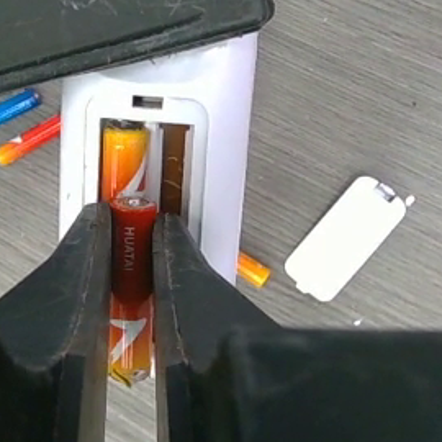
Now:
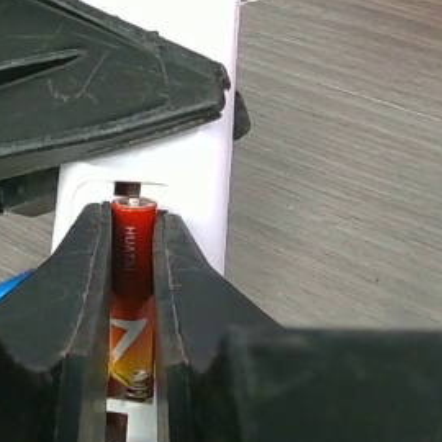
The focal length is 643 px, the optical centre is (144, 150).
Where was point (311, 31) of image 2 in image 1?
out of view
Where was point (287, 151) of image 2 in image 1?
out of view
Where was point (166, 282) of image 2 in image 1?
on the gripper
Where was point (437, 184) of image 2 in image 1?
out of view
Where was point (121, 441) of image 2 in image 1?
hidden
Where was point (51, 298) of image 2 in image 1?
on the gripper
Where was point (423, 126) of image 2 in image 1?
out of view
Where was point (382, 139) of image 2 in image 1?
out of view
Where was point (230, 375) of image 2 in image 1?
on the gripper
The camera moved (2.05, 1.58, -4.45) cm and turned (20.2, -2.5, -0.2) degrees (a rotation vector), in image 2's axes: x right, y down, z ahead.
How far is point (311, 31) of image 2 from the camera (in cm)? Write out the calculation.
In image 1: out of view, so can't triangulate
Estimated depth ≈ 40.0 cm
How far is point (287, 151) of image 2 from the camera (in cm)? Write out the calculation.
In image 1: out of view, so can't triangulate
Estimated depth ≈ 37.0 cm
